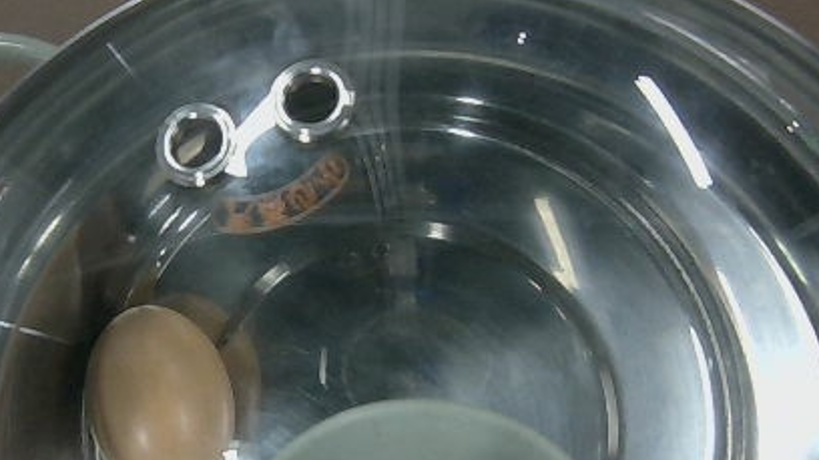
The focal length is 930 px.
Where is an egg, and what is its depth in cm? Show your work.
Position in the image: (161, 396)
Opposite edges: (87, 404), (233, 404)
Apparent size = 233 - 87 = 146 px
Actual size: about 4.1 cm
Distance from the camera = focal length * actual size / apparent size = 930 * 4.1 / 146 = 26.1 cm
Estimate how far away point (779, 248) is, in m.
0.210
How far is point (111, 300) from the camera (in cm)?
24.9
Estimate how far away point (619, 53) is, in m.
0.198
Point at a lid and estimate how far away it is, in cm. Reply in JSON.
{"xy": [687, 252], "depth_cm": 23.6}
